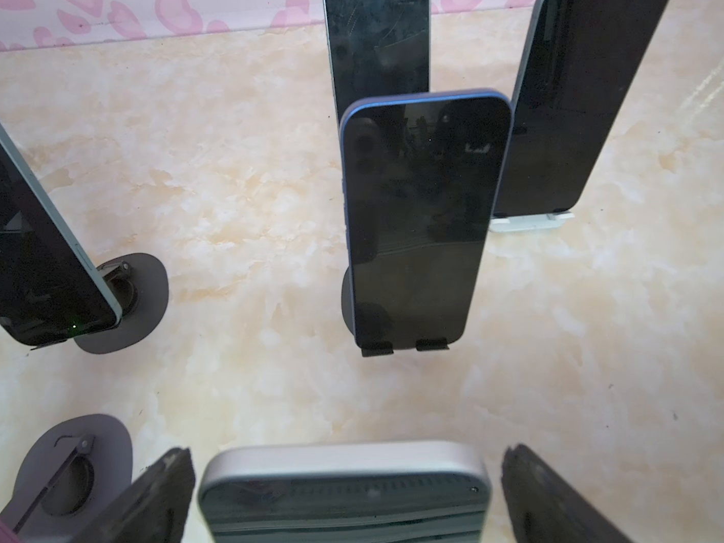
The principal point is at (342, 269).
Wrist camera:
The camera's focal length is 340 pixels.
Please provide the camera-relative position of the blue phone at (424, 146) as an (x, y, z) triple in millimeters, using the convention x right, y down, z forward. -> (34, -49, 145)
